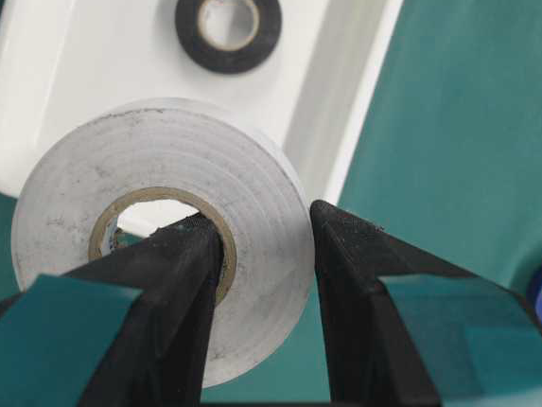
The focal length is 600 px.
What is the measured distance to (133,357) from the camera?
3.04 inches

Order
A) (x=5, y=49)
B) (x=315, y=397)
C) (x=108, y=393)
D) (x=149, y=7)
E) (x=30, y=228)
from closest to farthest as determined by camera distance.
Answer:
(x=108, y=393), (x=30, y=228), (x=5, y=49), (x=149, y=7), (x=315, y=397)

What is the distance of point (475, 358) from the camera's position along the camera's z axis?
77 mm

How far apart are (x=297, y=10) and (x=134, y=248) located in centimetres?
30.9

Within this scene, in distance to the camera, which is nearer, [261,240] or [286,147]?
[261,240]

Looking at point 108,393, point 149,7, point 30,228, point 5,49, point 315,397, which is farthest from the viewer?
point 315,397

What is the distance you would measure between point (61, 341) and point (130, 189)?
0.209 feet

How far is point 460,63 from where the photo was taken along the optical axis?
0.400 metres

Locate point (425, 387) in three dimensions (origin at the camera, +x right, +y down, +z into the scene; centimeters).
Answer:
(1.8, 2.2, 7.2)

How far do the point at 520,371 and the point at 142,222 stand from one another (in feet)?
1.022

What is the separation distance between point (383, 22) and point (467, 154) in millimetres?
112

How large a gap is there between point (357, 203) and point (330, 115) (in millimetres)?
65

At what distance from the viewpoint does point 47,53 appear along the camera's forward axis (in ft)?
1.263

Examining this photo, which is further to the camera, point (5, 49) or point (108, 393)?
point (5, 49)

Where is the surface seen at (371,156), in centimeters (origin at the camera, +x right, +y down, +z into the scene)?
(6.7, -3.1, 40.6)

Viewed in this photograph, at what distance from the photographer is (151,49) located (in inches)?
15.49

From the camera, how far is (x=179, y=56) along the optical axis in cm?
39.4

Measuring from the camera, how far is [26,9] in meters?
0.357

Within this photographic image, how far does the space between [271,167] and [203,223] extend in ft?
0.069

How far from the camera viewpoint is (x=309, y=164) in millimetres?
397

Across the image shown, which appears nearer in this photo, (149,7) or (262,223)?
(262,223)

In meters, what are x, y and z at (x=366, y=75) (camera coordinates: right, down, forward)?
(0.057, -0.076, 0.357)

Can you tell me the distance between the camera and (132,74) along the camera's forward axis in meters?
0.395
